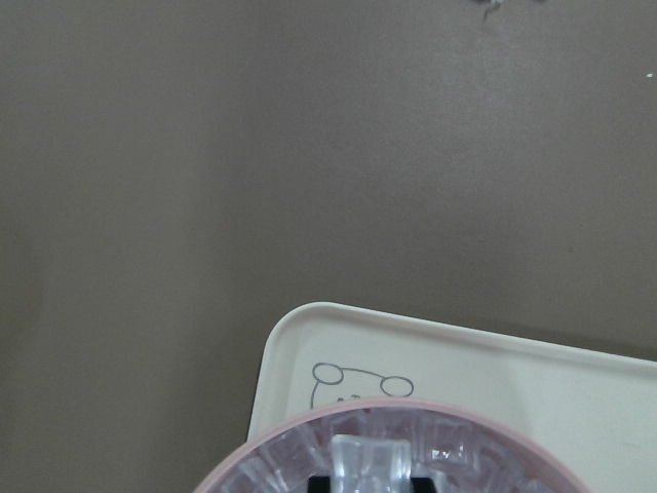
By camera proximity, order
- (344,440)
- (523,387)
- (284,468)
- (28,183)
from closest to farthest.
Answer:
(344,440) < (284,468) < (523,387) < (28,183)

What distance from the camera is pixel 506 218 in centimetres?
29.1

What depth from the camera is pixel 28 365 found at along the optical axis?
0.966ft

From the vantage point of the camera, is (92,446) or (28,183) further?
(28,183)

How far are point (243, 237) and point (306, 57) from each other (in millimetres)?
124

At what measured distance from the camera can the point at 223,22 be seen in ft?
1.03

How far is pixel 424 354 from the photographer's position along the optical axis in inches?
11.08

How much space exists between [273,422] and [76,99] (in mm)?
243

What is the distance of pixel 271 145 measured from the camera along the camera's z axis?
0.30 metres

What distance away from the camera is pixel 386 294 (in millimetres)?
289

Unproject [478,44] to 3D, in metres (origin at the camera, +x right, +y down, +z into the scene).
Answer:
(0.095, -0.128, 0.303)

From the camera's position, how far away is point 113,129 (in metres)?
0.31

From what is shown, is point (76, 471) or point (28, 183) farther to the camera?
point (28, 183)

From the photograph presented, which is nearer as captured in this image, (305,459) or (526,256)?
(305,459)

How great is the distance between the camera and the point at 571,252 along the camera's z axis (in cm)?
28.7

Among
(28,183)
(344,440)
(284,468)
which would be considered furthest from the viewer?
(28,183)

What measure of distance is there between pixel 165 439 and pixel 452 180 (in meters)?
0.23

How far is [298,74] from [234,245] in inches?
4.65

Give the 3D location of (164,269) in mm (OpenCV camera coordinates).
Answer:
(-103, 15, 297)

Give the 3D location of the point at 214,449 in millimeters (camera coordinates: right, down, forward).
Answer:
(-69, 122, 283)

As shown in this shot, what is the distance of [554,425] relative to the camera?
0.27m

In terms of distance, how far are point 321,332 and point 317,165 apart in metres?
0.10

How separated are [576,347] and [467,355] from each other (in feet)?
0.21
